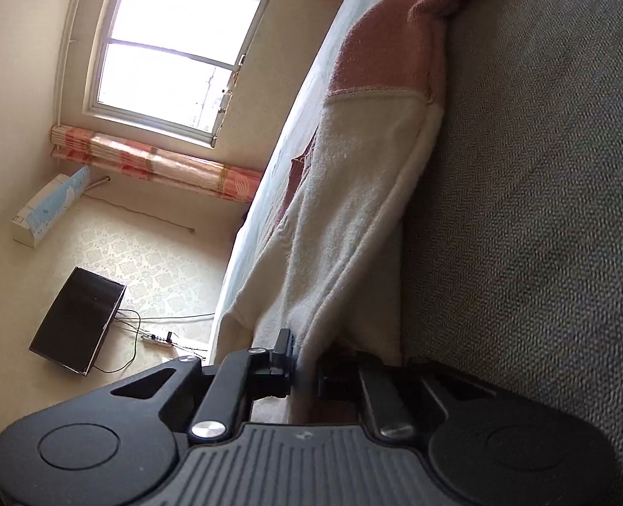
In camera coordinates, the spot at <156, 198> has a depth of 267.5 centimeters.
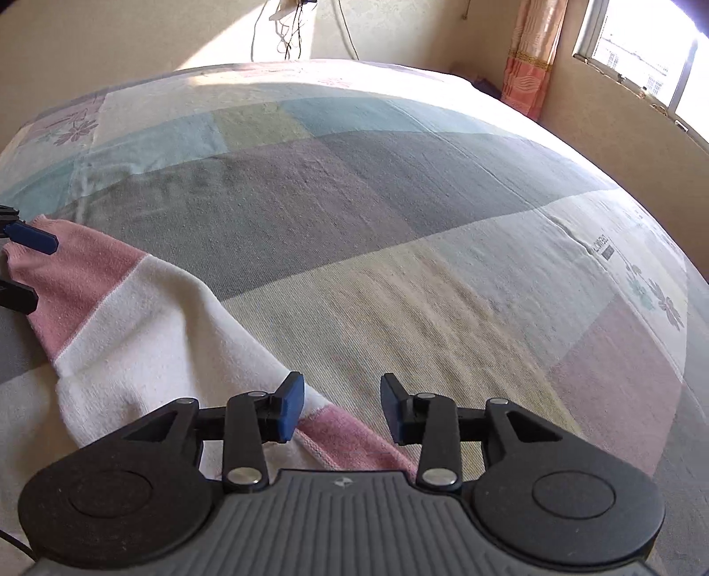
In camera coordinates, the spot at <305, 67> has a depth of 75.9 centimeters.
